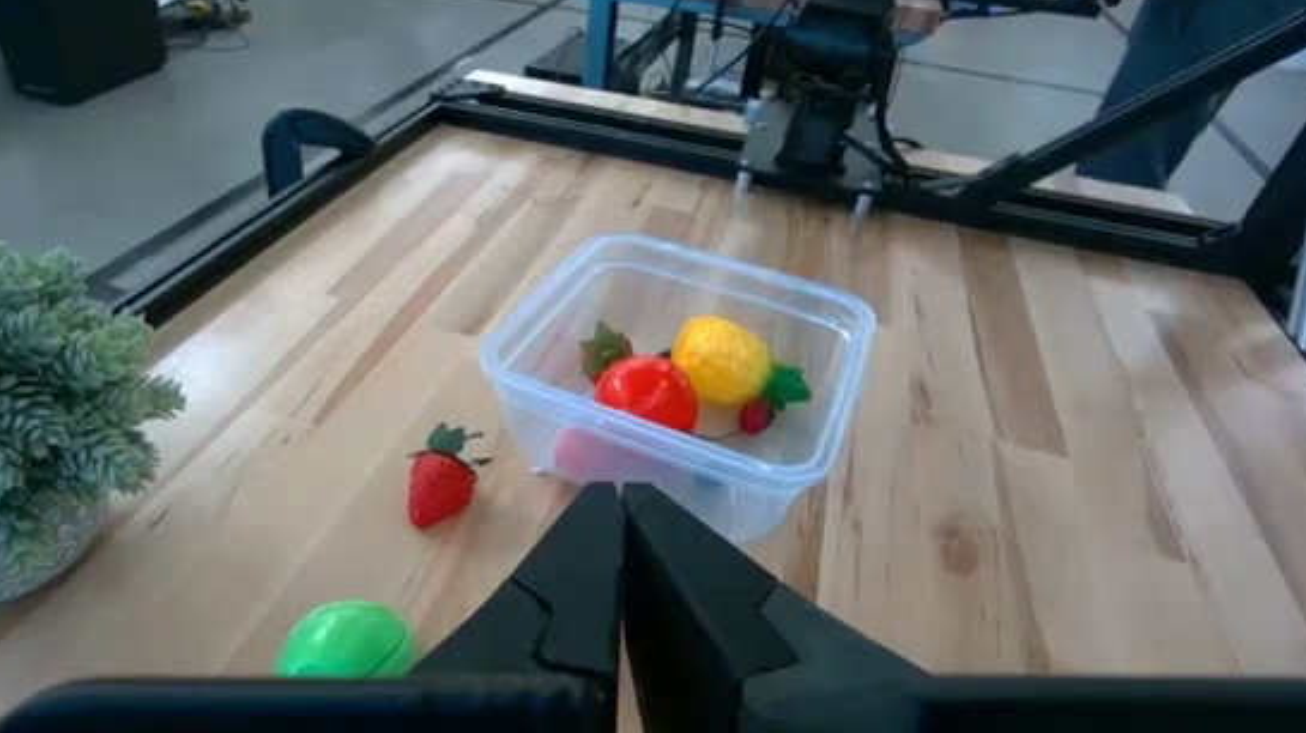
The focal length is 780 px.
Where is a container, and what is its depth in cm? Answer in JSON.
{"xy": [633, 281], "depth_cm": 48.1}
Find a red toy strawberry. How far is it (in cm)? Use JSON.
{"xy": [442, 487], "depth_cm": 36.2}
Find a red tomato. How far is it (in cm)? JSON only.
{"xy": [643, 384], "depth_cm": 39.0}
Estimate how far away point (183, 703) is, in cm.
3.4
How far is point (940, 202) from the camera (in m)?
0.688
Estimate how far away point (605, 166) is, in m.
0.735
